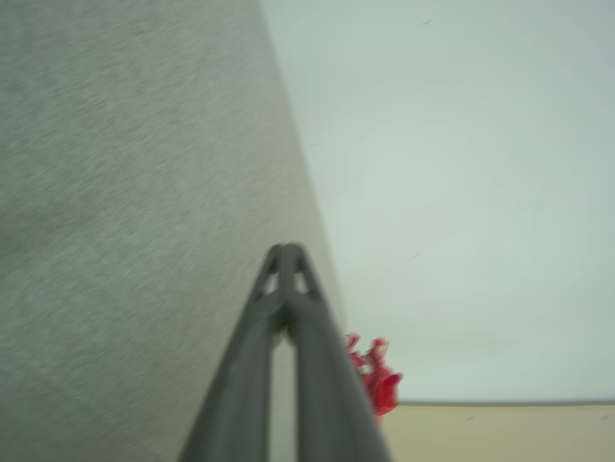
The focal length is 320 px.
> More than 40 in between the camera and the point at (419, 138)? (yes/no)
No
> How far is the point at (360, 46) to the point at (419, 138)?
7.7 in
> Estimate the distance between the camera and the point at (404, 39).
21.2 in
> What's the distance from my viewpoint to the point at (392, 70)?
22.3 in
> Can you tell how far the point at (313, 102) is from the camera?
23.4 in
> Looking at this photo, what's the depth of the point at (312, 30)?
20.8 in
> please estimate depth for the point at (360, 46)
21.4 in
